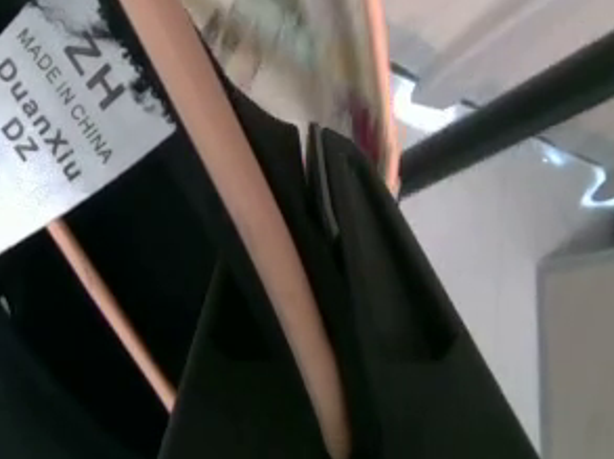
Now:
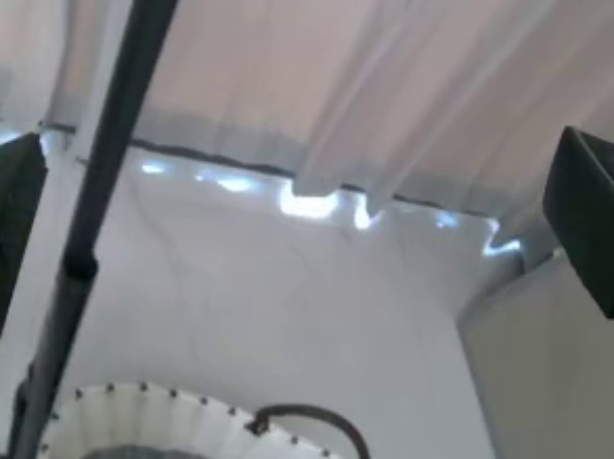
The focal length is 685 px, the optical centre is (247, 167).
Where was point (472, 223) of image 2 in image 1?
[579, 167]
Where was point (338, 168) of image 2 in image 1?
[464, 84]
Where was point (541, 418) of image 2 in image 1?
[599, 385]
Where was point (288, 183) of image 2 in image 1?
[408, 86]
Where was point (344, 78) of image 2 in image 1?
out of view
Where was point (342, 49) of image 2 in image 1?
out of view
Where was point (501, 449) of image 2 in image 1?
[547, 399]
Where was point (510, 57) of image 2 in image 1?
out of view
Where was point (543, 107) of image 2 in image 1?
out of view
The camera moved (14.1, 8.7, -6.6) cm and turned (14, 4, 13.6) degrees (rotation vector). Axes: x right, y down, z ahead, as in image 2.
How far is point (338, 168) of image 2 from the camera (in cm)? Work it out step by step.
Match in image 1: (464, 84)
Lens distortion: small
Corrected for the turn = (464, 84) rotated by (-14, -4, -13.6) degrees = (406, 209)
Parallax in x = 406 - 338 = 68 px
Pixels from centre = 406 - 247 = 159 px
Depth = (focal length · move right - pixels from centre · move ahead) / parallax = (685 · 14.1 - 159 · (-6.6)) / 68 = (9658.5 - (-1049.4)) / 68 = 10707.9 / 68 = 157.5 cm
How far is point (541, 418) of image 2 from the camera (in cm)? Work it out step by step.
Match in image 1: (599, 385)
Lens distortion: small
Corrected for the turn = (599, 385) rotated by (-14, -4, -13.6) degrees = (635, 481)
Parallax in x = 635 - 541 = 94 px
Pixels from centre = 635 - 247 = 388 px
Depth = (focal length · move right - pixels from centre · move ahead) / parallax = (685 · 14.1 - 388 · (-6.6)) / 94 = (9658.5 - (-2560.8)) / 94 = 12219.3 / 94 = 130.0 cm
